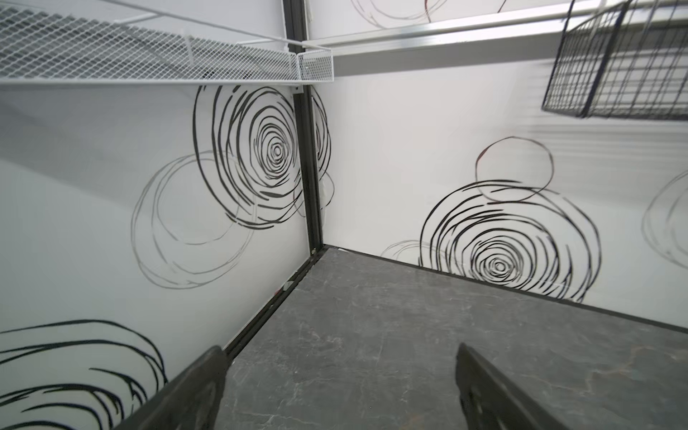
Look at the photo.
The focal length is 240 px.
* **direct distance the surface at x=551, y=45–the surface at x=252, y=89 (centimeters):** 47.8
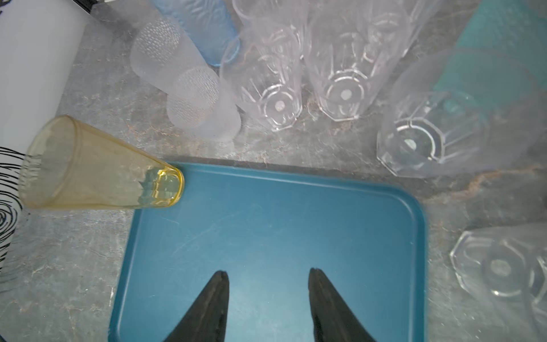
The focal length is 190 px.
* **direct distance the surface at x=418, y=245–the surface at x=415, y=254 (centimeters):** 0.9
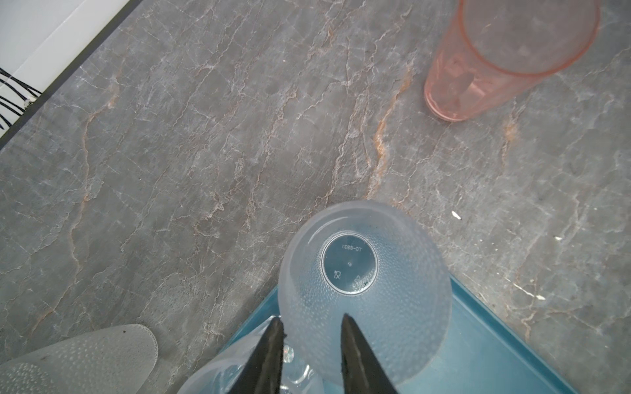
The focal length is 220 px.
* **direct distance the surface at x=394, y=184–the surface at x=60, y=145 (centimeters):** 35.4
